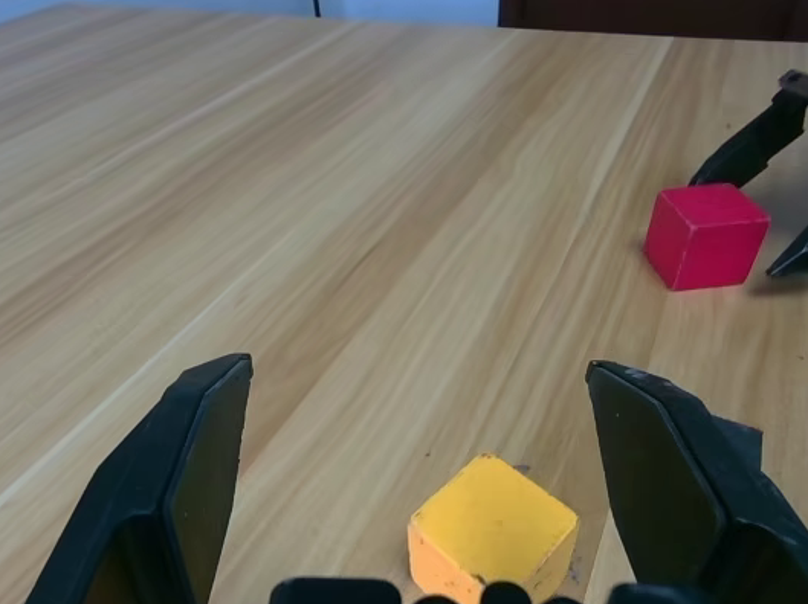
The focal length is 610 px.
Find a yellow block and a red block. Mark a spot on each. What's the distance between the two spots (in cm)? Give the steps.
Yellow block: pixel (491, 525), depth ≈ 18.4 cm
Red block: pixel (707, 231), depth ≈ 29.7 cm
Difference in the image plane ≈ 17.0 cm
Depth difference = 29.7 − 18.4 = 11.3 cm
Distance = √(difference in the image plane² + depth difference²) = √(17.0² + 11.3²) = 20.4 cm
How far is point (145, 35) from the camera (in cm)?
86.5
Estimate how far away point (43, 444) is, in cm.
28.0
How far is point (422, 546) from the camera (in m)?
0.189
